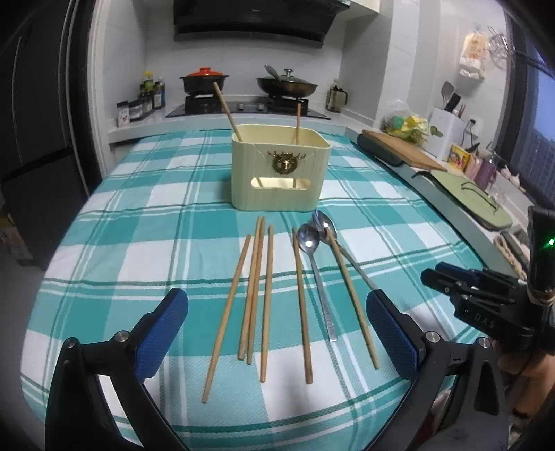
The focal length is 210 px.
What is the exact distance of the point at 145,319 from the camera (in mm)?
76

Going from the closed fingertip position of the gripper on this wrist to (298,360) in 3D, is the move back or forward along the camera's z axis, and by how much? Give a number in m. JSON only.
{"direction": "forward", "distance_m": 0.055}

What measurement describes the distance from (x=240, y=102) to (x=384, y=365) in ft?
4.250

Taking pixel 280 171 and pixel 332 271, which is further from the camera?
pixel 280 171

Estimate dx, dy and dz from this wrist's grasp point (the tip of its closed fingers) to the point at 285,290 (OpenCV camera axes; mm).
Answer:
(12, 39, 122)

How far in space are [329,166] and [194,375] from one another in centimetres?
57.1

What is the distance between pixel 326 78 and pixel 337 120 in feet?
1.698

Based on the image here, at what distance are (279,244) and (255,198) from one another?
0.309 feet

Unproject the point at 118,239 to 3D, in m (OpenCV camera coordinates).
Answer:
(-0.256, 0.015, 0.280)

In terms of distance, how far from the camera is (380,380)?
16.3 centimetres

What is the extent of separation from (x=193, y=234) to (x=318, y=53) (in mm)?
1407

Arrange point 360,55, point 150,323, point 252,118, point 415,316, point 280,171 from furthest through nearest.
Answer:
point 360,55 > point 252,118 > point 280,171 > point 415,316 > point 150,323

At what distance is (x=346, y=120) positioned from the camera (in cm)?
98.0

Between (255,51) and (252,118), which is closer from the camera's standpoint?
(252,118)

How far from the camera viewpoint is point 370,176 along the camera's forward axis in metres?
0.552

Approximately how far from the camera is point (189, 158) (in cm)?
53.2

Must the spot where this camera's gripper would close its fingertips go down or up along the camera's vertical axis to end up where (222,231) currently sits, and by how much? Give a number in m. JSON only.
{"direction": "up", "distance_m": 0.032}

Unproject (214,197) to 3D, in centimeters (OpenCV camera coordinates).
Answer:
(-11.5, -6.0, 39.3)

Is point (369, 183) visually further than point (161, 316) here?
Yes

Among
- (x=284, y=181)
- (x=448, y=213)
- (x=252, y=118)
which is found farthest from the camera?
(x=252, y=118)

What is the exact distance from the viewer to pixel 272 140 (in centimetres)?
40.8

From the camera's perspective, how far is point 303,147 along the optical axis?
304 mm

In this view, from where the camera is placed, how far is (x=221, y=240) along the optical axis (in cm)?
30.7

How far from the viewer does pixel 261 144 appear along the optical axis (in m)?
0.293

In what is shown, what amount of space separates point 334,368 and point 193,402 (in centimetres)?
14.2

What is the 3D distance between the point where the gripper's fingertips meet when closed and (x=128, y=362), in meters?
0.096

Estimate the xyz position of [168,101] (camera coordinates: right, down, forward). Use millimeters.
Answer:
(-667, -799, 1036)
